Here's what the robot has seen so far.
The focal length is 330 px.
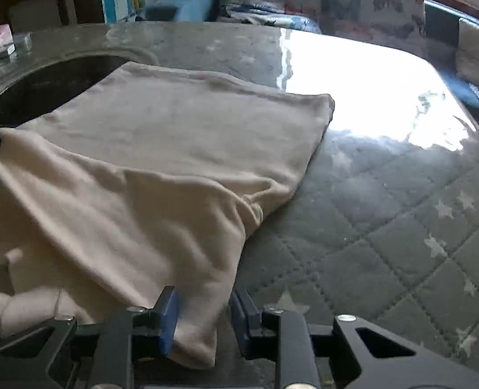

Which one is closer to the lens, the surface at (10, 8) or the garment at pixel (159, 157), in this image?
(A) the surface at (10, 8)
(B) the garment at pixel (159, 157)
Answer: B
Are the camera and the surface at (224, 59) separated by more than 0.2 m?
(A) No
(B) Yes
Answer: B
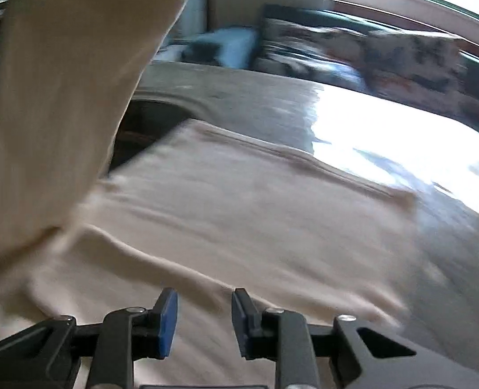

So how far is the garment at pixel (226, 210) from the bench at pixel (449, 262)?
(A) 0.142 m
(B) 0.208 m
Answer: B
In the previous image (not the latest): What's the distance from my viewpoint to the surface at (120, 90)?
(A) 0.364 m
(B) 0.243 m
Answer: A
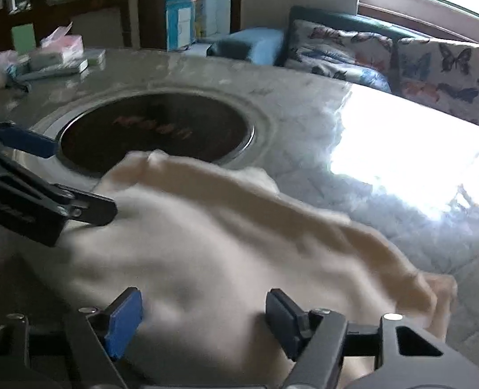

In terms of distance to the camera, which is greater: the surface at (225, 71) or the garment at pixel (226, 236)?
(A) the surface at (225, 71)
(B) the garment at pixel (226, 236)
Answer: A
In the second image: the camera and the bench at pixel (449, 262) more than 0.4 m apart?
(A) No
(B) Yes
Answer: A
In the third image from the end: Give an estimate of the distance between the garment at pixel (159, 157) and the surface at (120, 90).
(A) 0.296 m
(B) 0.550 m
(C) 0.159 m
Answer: C
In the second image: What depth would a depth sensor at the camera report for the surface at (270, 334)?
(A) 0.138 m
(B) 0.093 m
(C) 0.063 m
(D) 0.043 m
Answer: B
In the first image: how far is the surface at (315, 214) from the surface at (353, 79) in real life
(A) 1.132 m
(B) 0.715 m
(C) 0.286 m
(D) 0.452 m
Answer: C
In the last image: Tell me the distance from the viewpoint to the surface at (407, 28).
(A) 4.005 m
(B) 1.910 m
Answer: B
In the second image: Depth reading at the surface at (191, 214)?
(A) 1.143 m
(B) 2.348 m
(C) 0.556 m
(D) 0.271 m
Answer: D
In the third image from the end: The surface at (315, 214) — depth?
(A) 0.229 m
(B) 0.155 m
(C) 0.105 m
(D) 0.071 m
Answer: A
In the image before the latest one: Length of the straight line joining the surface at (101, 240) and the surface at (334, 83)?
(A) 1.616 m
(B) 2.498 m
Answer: A
